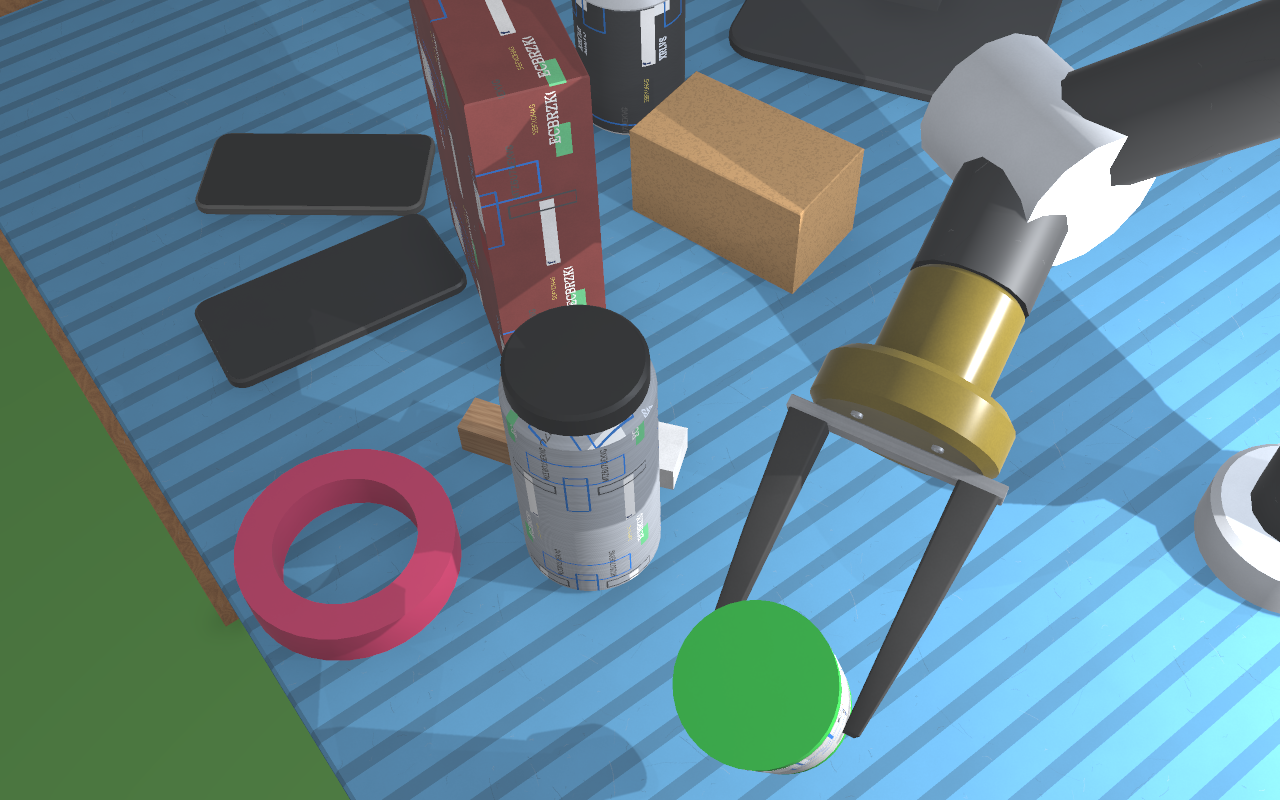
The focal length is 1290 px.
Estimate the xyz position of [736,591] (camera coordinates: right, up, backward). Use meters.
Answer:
(0.038, -0.076, -0.514)

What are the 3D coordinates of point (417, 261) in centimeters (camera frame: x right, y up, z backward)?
(-14.0, 8.7, -81.3)

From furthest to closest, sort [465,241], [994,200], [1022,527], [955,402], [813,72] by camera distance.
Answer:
[813,72], [465,241], [1022,527], [994,200], [955,402]

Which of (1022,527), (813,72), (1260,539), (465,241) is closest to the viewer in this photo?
(1260,539)

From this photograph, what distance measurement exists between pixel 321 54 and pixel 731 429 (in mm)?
452

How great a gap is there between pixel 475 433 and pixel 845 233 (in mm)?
278

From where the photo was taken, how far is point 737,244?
800 millimetres

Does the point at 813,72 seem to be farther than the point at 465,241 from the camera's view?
Yes

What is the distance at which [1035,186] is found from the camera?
509mm

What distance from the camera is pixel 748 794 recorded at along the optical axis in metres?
0.610

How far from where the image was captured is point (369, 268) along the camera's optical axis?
2.660 feet

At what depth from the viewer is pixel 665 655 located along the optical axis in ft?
2.148

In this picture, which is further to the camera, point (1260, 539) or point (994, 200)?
point (1260, 539)

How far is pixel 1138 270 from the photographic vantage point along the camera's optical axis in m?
0.804

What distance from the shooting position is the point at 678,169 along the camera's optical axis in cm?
78.8

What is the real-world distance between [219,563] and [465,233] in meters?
0.238

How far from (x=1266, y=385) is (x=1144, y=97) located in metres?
0.322

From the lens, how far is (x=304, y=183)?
859 mm

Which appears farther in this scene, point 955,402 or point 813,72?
point 813,72

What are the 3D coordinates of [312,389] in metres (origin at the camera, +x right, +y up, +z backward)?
(-0.194, 0.006, -0.764)

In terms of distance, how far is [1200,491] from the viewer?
705 millimetres

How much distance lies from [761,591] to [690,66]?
0.430 m

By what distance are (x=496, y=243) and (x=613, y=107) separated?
0.239m
